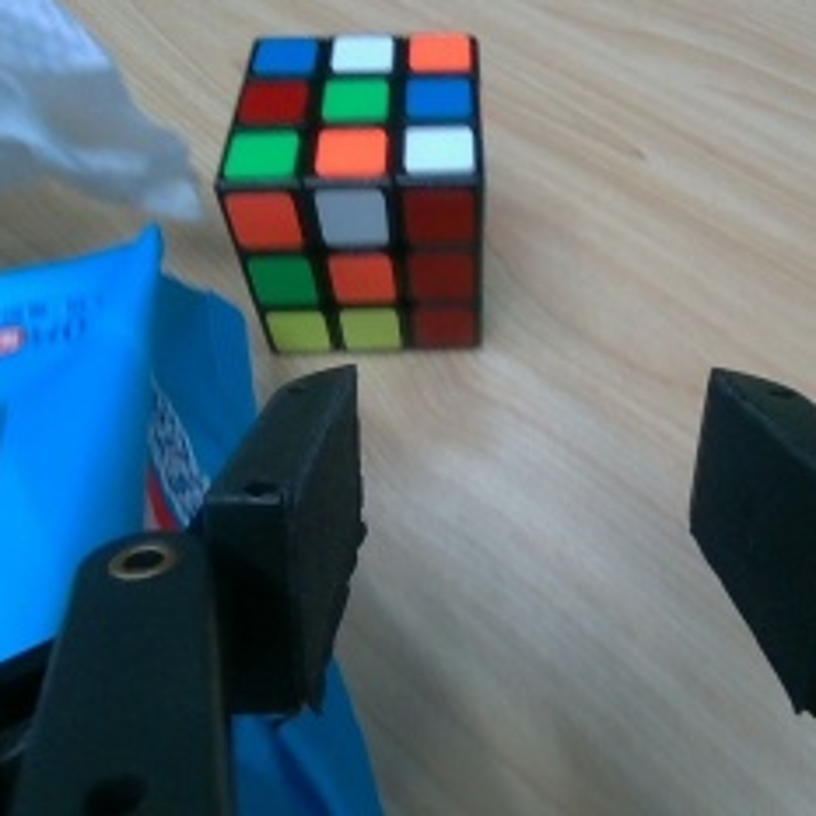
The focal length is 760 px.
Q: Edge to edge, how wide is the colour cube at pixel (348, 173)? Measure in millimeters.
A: Somewhere near 54 mm.
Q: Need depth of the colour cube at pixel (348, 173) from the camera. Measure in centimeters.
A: Its depth is about 15.4 cm.
